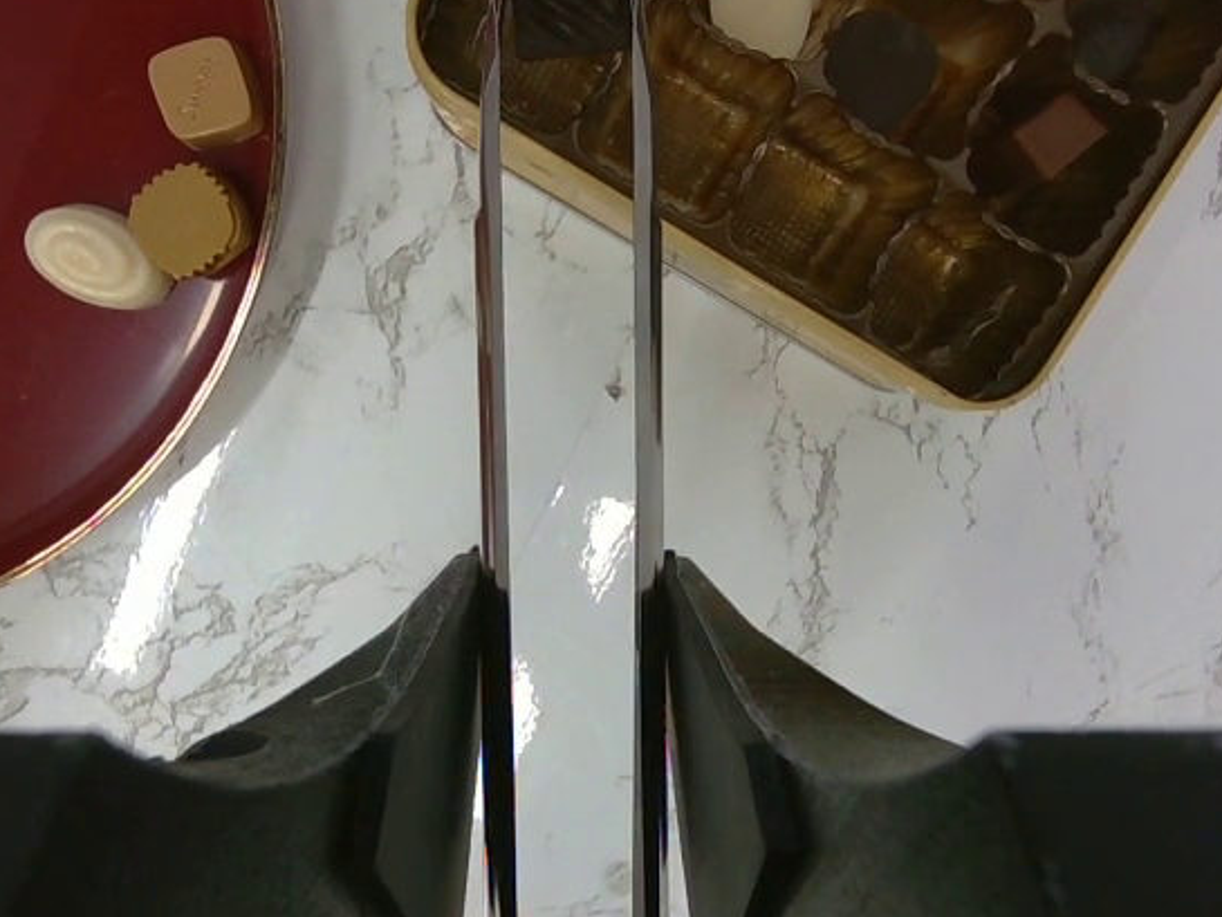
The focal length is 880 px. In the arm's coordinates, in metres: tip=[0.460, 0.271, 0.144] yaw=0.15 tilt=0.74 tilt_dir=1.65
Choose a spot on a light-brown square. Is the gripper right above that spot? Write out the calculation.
Light-brown square: at (209, 93)
Where the gripper would land: (548, 469)
Gap right in the picture ~ -0.092 m
Gap up in the picture ~ 0.107 m
Picture right, in the arm's axes = (cos(yaw), sin(yaw)) = (cos(0.15), sin(0.15)) = (0.989, 0.149)
Picture up, in the arm's axes = (-sin(yaw), cos(yaw)) = (-0.149, 0.989)
Move = gap right * picture right + gap up * picture up = -0.092 * (0.989, 0.149) + 0.107 * (-0.149, 0.989) = (-0.107, 0.092) m
New position = tip + move = (0.460, 0.271) + (-0.107, 0.092) = (0.353, 0.363) m
Distance to move = sqrt((-0.107)**2 + 0.092**2) = 0.141 m
Lined up (within 0.02 m)? 0.141 >= 0.02, so no
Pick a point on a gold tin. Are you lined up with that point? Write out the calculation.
Gold tin: at (767, 303)
Where the gripper would land: (548, 469)
Gap right in the picture ~ 0.054 m
Gap up in the picture ~ 0.048 m
Picture right, in the arm's axes = (cos(yaw), sin(yaw)) = (cos(0.15), sin(0.15)) = (0.989, 0.149)
Picture up, in the arm's axes = (-sin(yaw), cos(yaw)) = (-0.149, 0.989)
Move = gap right * picture right + gap up * picture up = 0.054 * (0.989, 0.149) + 0.048 * (-0.149, 0.989) = (0.046, 0.056) m
New position = tip + move = (0.460, 0.271) + (0.046, 0.056) = (0.506, 0.327) m
Distance to move = sqrt(0.046**2 + 0.056**2) = 0.072 m
Lined up (within 0.02 m)? 0.072 >= 0.02, so no
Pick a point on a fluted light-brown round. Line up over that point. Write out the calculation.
Fluted light-brown round: at (191, 218)
Where the gripper would land: (548, 469)
Gap right in the picture ~ -0.096 m
Gap up in the picture ~ 0.072 m
Picture right, in the arm's axes = (cos(yaw), sin(yaw)) = (cos(0.15), sin(0.15)) = (0.989, 0.149)
Picture up, in the arm's axes = (-sin(yaw), cos(yaw)) = (-0.149, 0.989)
Move = gap right * picture right + gap up * picture up = -0.096 * (0.989, 0.149) + 0.072 * (-0.149, 0.989) = (-0.106, 0.057) m
New position = tip + move = (0.460, 0.271) + (-0.106, 0.057) = (0.354, 0.328) m
Distance to move = sqrt((-0.106)**2 + 0.057**2) = 0.120 m
Lined up already (within 0.02 m)? 0.120 >= 0.02, so no
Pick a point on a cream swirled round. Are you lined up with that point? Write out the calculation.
Cream swirled round: at (97, 256)
Where the gripper would land: (548, 469)
Gap right in the picture ~ -0.125 m
Gap up in the picture ~ 0.063 m
Picture right, in the arm's axes = (cos(yaw), sin(yaw)) = (cos(0.15), sin(0.15)) = (0.989, 0.149)
Picture up, in the arm's axes = (-sin(yaw), cos(yaw)) = (-0.149, 0.989)
Move = gap right * picture right + gap up * picture up = -0.125 * (0.989, 0.149) + 0.063 * (-0.149, 0.989) = (-0.133, 0.044) m
New position = tip + move = (0.460, 0.271) + (-0.133, 0.044) = (0.327, 0.315) m
Distance to move = sqrt((-0.133)**2 + 0.044**2) = 0.140 m
Lined up (within 0.02 m)? 0.140 >= 0.02, so no
